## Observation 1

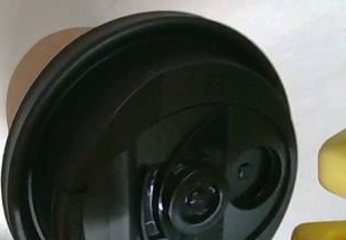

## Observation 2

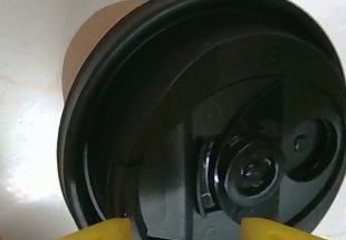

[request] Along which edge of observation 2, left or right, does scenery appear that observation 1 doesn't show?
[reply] left
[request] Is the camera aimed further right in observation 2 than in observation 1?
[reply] no
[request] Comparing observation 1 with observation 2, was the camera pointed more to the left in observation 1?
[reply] no
